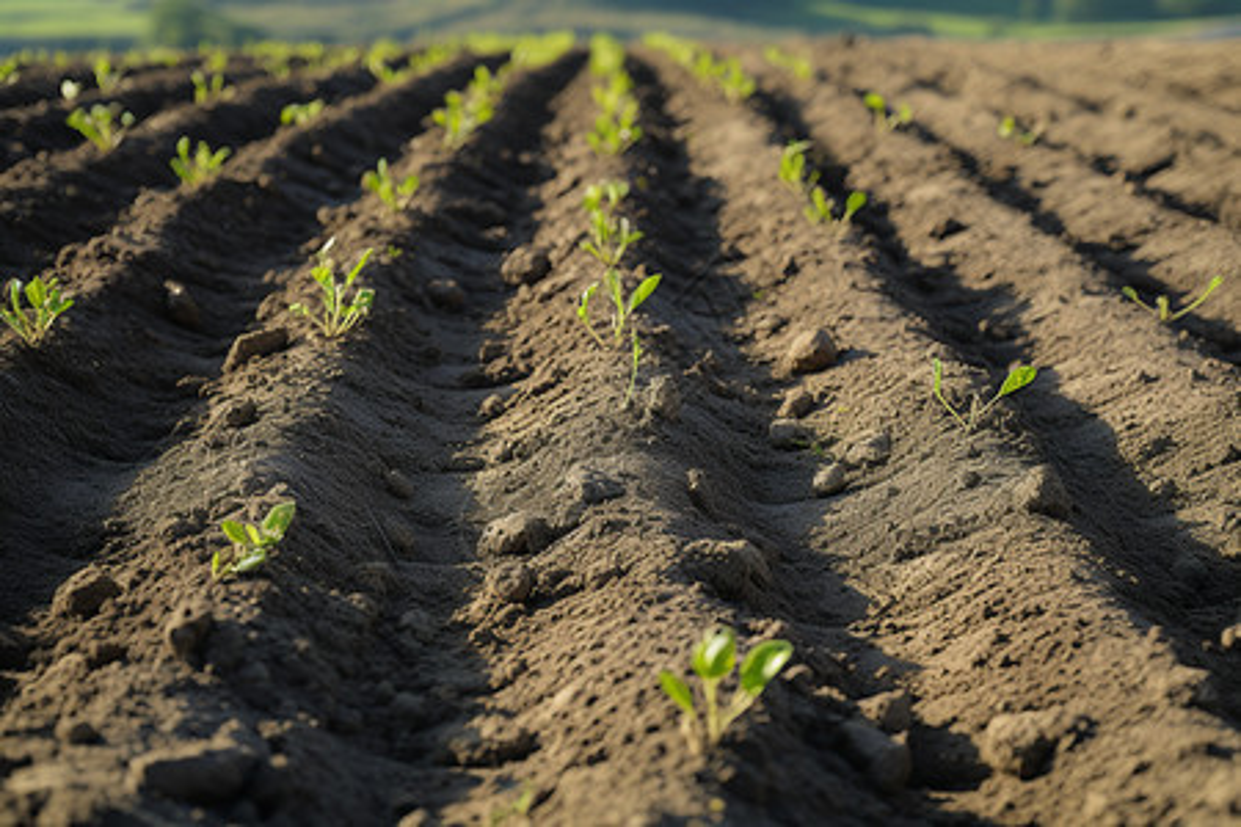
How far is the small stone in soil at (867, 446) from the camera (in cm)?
318.2
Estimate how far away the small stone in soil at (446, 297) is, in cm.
456.6
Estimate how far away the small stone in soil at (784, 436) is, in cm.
343.0
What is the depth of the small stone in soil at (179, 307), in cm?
425.0
